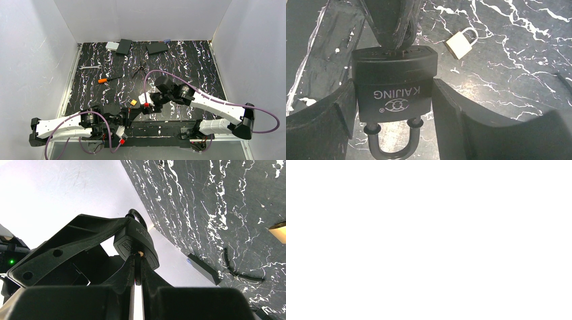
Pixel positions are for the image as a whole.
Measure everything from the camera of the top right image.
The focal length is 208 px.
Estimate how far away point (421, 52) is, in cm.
14.2
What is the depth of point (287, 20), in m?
0.31
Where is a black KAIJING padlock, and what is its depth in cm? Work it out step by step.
Pixel: (395, 82)
Edge pixels: (394, 50), (397, 121)
Span in pixels = √((397 - 394)² + (121 - 50)²) = 71 px
Actual span ≈ 4.8 cm
Distance from the camera = focal length · actual span / span in pixels = 208 · 4.8 / 71 = 14.1 cm
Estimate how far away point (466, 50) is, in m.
0.34
